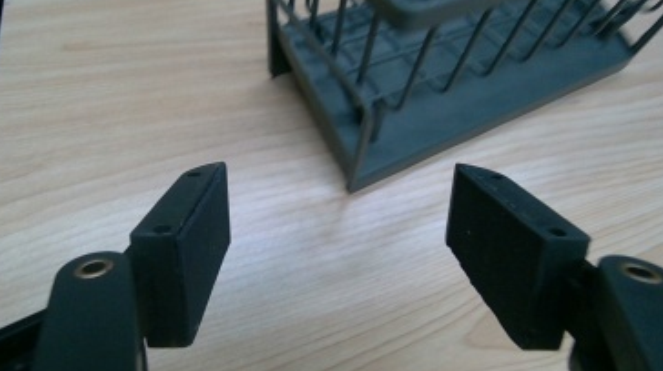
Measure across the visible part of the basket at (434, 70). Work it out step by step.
Physical size ≈ 22.6 cm
Opposite edges: (270, 70), (614, 70)
Size in the image = 614 - 270 = 344 px
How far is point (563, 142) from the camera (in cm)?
23.6
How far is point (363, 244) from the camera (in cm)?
18.9
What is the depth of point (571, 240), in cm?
6.8
